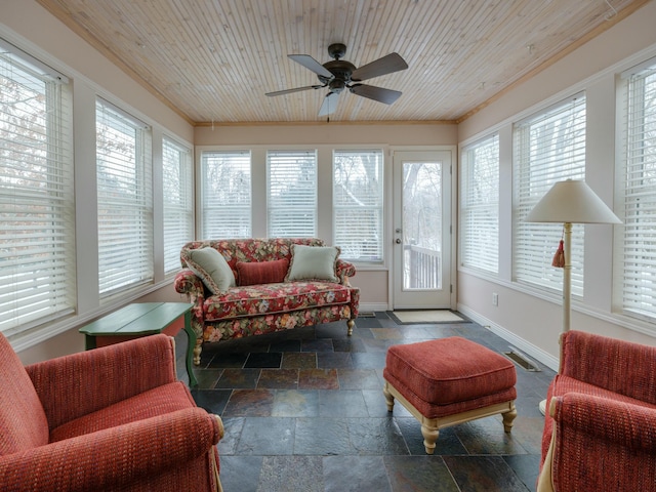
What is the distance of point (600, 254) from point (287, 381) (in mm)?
2358

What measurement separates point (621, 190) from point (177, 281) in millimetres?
3305

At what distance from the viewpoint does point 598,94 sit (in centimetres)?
222

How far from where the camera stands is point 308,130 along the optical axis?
4270 millimetres

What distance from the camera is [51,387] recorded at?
47.9 inches

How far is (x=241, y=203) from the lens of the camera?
4.34 metres

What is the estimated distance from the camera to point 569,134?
8.22ft

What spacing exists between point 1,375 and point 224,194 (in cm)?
356

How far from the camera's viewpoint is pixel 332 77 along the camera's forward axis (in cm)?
237

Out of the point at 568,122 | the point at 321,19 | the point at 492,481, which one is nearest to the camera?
the point at 492,481

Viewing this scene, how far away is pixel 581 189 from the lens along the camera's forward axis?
1891 mm

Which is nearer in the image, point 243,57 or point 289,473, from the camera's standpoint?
point 289,473

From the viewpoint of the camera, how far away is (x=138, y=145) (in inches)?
121

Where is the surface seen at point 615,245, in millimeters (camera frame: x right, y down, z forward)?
(1874, -3, 2129)

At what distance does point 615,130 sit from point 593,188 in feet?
1.24

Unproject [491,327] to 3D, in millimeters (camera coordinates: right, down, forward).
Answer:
(1769, 882, 3535)

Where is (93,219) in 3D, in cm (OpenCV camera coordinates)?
(-169, -19, 236)

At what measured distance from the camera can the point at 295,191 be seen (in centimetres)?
434

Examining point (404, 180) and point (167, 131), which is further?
point (404, 180)

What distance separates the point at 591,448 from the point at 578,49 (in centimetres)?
269

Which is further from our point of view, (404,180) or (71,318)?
(404,180)

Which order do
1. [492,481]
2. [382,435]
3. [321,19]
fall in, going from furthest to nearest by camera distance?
[321,19], [382,435], [492,481]

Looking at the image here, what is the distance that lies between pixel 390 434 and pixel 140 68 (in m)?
3.35
